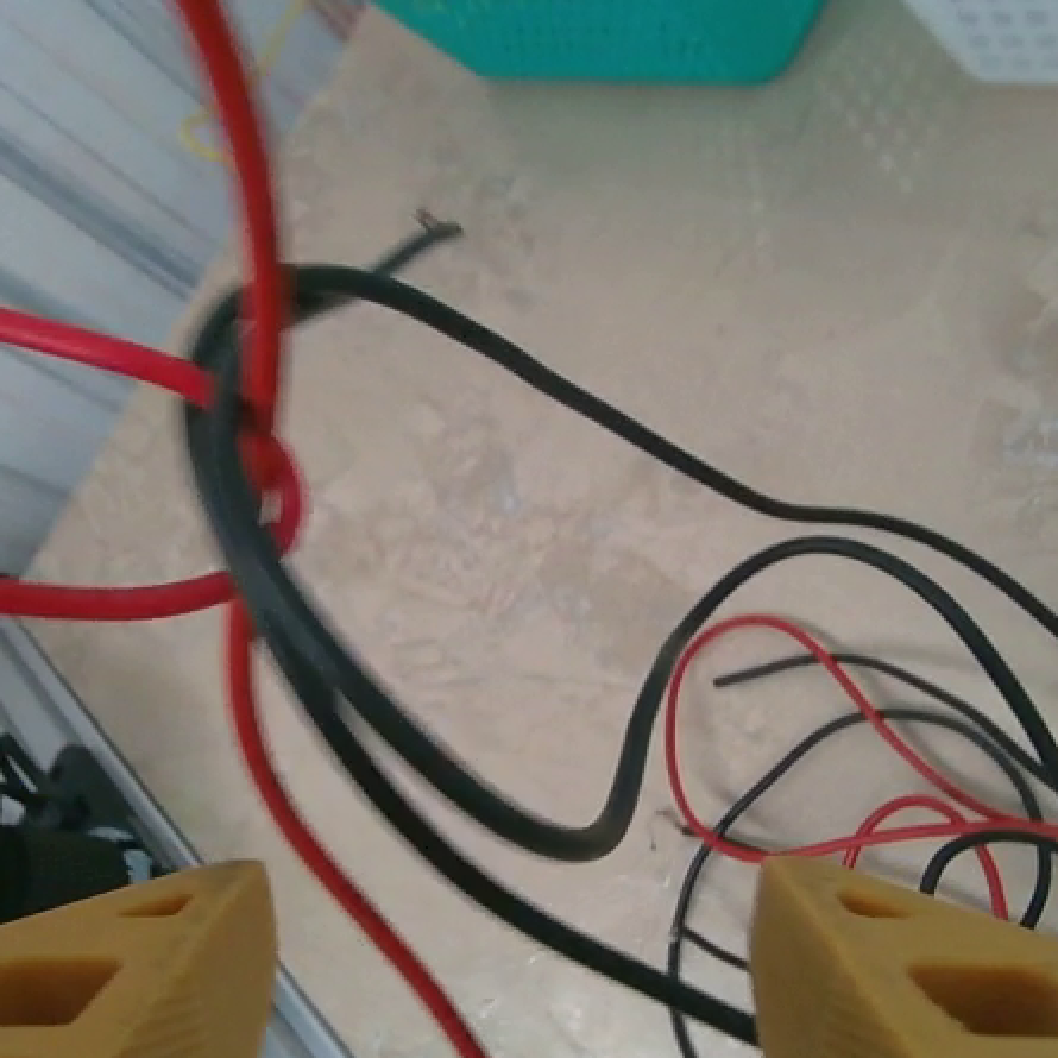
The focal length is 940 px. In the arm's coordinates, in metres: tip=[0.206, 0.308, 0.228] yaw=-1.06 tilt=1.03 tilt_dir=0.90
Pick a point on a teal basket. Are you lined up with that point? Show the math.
Teal basket: at (633, 41)
Going straight down, the gripper lands at: (940, 974)
Offset right in the image ≈ -0.046 m
Offset up in the image ≈ 0.363 m
Image right, in the arm's axes = (cos(yaw), sin(yaw)) = (cos(-1.06), sin(-1.06)) = (0.489, -0.872)
Image up, in the arm's axes = (-sin(yaw), cos(yaw)) = (0.872, 0.489)
Move = offset right · image right + offset up · image up = -0.046 · (0.489, -0.872) + 0.363 · (0.872, 0.489) = (0.294, 0.218) m
Target = tip + move = (0.206, 0.308) + (0.294, 0.218) = (0.500, 0.526) m
Length of the move = √(0.294² + 0.218²) = 0.366 m
Lined up (within 0.02 m)? 0.366 ≥ 0.02, so no
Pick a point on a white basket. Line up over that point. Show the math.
White basket: at (1006, 41)
Going straight down, the gripper lands at: (940, 974)
Offset right in the image ≈ 0.079 m
Offset up in the image ≈ 0.273 m
Image right, in the arm's axes = (cos(yaw), sin(yaw)) = (cos(-1.06), sin(-1.06)) = (0.489, -0.872)
Image up, in the arm's axes = (-sin(yaw), cos(yaw)) = (0.872, 0.489)
Move = offset right · image right + offset up · image up = 0.079 · (0.489, -0.872) + 0.273 · (0.872, 0.489) = (0.277, 0.065) m
Target = tip + move = (0.206, 0.308) + (0.277, 0.065) = (0.483, 0.373) m
Length of the move = √(0.277² + 0.065²) = 0.285 m
Lined up before the move (within 0.02 m)? 0.285 ≥ 0.02, so no
